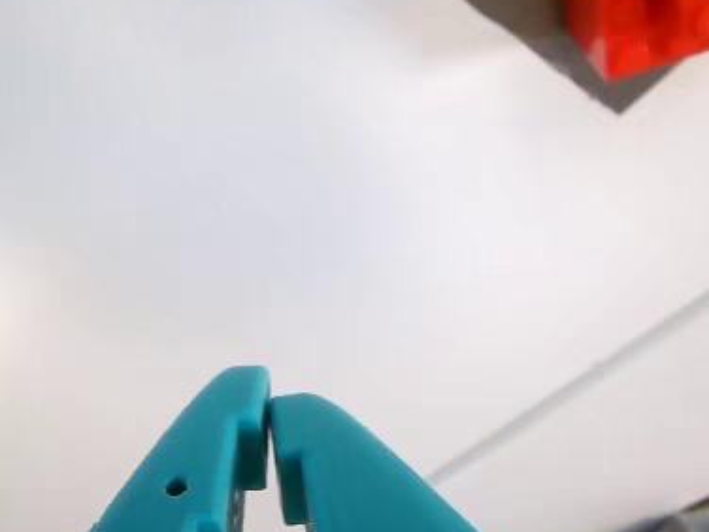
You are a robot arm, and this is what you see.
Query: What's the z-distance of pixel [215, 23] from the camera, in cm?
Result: 10.9
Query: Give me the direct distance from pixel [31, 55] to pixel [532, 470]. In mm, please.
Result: 168
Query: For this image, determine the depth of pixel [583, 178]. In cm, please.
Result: 13.2
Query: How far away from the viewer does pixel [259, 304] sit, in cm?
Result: 15.2
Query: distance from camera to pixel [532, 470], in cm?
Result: 19.9
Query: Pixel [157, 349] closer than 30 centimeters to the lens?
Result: Yes
